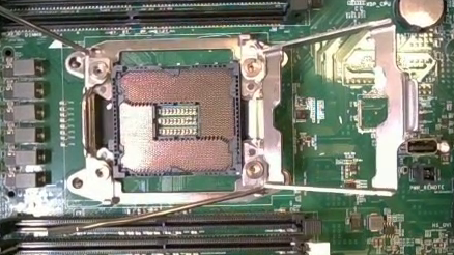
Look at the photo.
Where along the depth axis is the CPU socket at (x=158, y=120), counting from the camera? In m, please. Leave out the unit. Answer: 0.190
Planning a pinch grasp on the CPU socket at (x=158, y=120): how wide is it? In m, please. Leave out the unit. Answer: 0.086
Depth of the motherboard from the viewer? In m, please. Leave out the unit. Answer: 0.178
